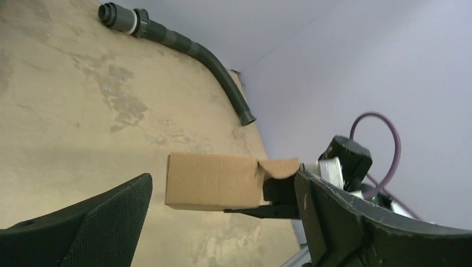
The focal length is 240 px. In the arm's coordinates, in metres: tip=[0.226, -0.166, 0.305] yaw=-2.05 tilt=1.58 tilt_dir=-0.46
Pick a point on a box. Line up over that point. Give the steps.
Box: at (215, 182)
Spot straight below the gripper: (51, 264)
Error right in the picture ≈ 0.051 m
Error up in the picture ≈ 0.045 m
Picture right, in the arm's axes = (cos(yaw), sin(yaw)) = (cos(-2.05), sin(-2.05)) = (-0.461, -0.887)
Picture up, in the arm's axes = (-sin(yaw), cos(yaw)) = (0.887, -0.461)
Move = error right × picture right + error up × picture up = 0.051 × (-0.461, -0.887) + 0.045 × (0.887, -0.461) = (0.016, -0.066) m
Goal = tip + move = (0.226, -0.166) + (0.016, -0.066) = (0.242, -0.232) m
Length of the move = √(0.016² + (-0.066)²) = 0.068 m
Lined up before the move (within 0.02 m)? 0.068 ≥ 0.02, so no
